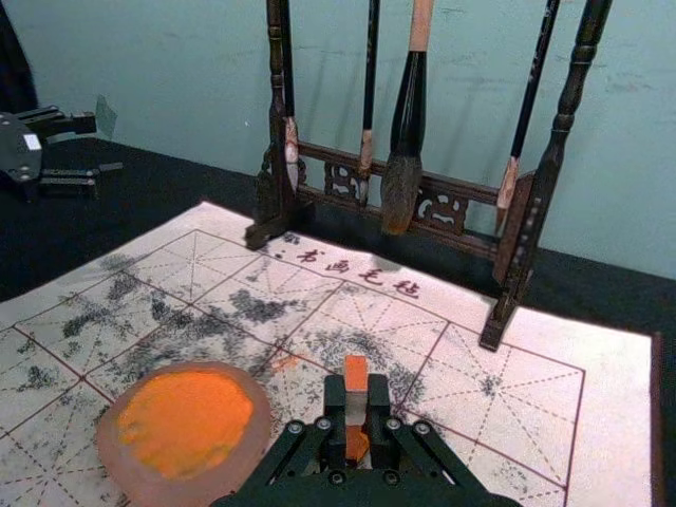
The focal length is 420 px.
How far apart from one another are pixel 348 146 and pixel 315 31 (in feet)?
0.437

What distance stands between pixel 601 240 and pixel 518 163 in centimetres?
19.1

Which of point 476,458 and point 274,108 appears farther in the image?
point 274,108

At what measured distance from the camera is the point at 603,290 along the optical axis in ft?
1.229

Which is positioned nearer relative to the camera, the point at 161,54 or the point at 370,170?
the point at 370,170

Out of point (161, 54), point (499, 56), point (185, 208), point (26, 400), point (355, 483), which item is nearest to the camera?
point (355, 483)

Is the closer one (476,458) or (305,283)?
(476,458)

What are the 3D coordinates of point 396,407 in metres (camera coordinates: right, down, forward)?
(0.040, 0.101, 0.274)

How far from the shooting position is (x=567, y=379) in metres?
0.289

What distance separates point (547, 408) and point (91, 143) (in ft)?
2.639

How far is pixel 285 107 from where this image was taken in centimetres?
37.6

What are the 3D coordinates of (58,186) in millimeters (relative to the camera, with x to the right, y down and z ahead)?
(-209, -51, 312)

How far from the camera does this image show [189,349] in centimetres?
31.8

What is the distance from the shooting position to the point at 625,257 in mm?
403

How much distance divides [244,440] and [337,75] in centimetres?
39.8

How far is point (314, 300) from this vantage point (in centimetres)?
36.3

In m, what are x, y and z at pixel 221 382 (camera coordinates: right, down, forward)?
(-0.074, 0.084, 0.268)

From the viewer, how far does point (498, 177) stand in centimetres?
43.2

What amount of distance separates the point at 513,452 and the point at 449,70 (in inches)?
13.60

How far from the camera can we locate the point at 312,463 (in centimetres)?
13.0

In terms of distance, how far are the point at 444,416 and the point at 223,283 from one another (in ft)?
0.743

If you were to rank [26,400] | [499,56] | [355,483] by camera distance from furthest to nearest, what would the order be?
[499,56] > [26,400] > [355,483]

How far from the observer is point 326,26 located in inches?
18.06
